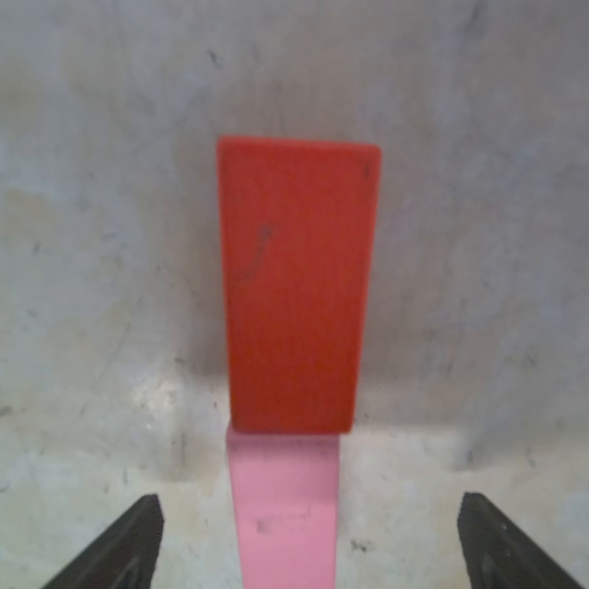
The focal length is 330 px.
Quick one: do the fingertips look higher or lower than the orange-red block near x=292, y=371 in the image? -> lower
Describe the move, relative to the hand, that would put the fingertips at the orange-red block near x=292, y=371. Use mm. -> left by 6 mm; up by 44 mm; back by 3 mm
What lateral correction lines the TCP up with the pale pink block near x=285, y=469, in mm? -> left by 8 mm
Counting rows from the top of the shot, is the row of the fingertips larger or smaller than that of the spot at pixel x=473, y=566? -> smaller
